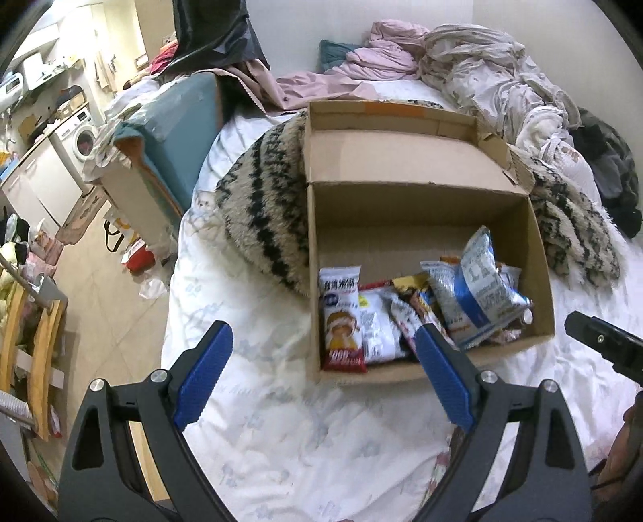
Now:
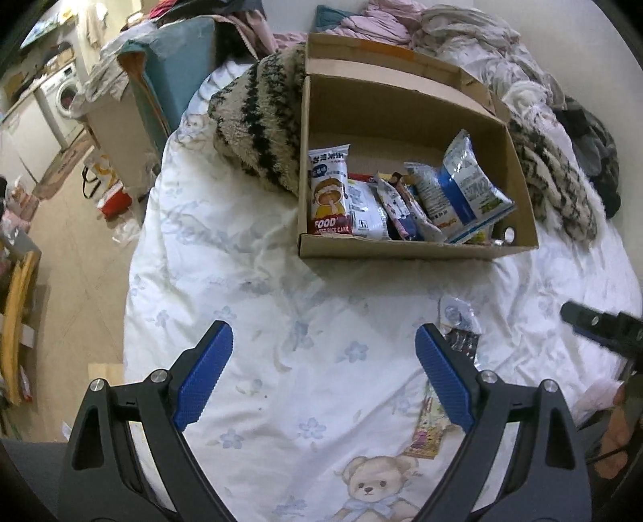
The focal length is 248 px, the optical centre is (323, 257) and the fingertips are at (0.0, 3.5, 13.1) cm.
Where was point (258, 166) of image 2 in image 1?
[272, 274]
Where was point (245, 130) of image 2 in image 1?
[254, 236]
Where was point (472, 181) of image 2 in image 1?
[489, 291]
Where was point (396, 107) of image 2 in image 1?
[410, 200]
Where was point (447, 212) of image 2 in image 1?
[461, 319]
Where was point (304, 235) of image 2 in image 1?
[320, 372]
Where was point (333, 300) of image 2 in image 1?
[350, 405]
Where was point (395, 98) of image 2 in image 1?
[408, 191]
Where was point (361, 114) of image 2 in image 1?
[373, 210]
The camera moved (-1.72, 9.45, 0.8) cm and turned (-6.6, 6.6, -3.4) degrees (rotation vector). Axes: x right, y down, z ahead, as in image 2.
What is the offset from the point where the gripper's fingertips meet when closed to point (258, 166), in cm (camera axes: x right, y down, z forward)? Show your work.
Same point in image 1: (272, 274)
Lens distortion: too large to triangulate
Depth ≈ 28.8 cm
Right of the camera ≈ -8.1 cm
Down from the camera ≈ -11.3 cm
From the fingertips = (right, down, depth) − fingertips = (-8.1, -11.3, 28.8) − (0.0, 3.5, 13.1) = (-8.1, -14.8, 15.7) cm
Between the fingers? no
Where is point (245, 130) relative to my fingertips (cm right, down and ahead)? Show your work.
Same point in image 1: (254, 236)
Lens distortion: too large to triangulate
Depth ≈ 27.1 cm
Right of the camera ≈ -9.7 cm
Down from the camera ≈ -15.9 cm
From the fingertips = (right, down, depth) − fingertips = (-9.7, -15.9, 27.1) − (0.0, 3.5, 13.1) = (-9.7, -19.4, 14.0) cm
Between the fingers? no
